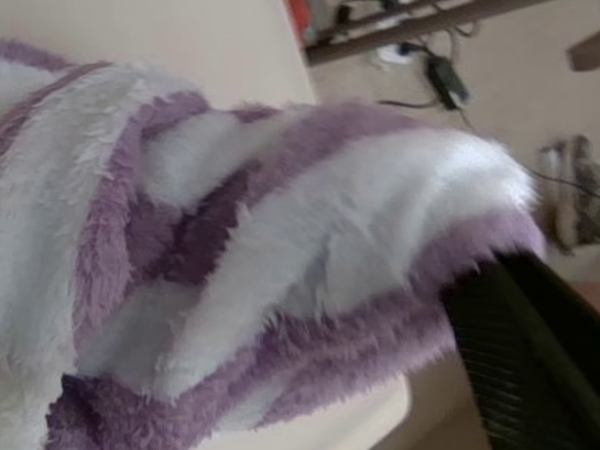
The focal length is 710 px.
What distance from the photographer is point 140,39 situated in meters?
0.29

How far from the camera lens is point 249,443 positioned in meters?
0.33

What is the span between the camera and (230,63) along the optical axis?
320 millimetres

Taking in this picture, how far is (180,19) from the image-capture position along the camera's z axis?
304 mm

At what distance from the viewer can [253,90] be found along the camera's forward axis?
33.0 cm

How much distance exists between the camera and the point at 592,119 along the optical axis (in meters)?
2.06

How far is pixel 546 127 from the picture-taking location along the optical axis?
76.25 inches

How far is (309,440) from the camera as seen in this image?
346mm

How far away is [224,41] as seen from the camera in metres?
0.32
